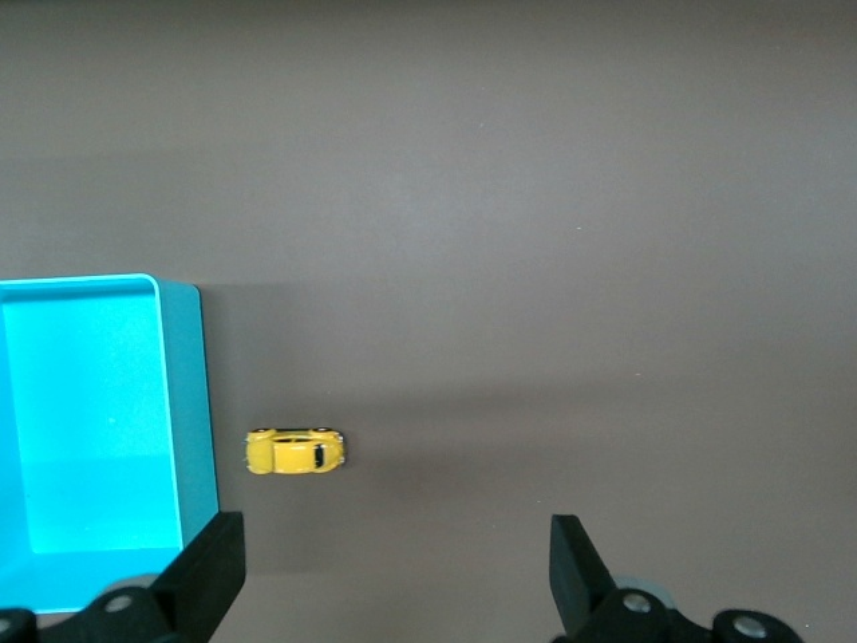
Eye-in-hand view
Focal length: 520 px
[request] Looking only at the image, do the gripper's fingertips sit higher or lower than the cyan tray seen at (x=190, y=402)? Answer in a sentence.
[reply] The gripper's fingertips are lower in the image.
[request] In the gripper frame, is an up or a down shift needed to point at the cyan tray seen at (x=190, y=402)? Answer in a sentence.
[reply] In the gripper's frame, pointing straight at the cyan tray seen at (x=190, y=402) requires the gripper to move down.
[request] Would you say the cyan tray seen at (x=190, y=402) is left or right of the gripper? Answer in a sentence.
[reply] To reach the cyan tray seen at (x=190, y=402), the hand has to go left.
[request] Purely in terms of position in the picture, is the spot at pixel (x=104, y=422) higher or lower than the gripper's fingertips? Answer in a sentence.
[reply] In the picture, the spot at pixel (x=104, y=422) appears higher than the gripper's fingertips.
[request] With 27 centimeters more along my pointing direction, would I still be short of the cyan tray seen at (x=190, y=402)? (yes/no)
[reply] yes
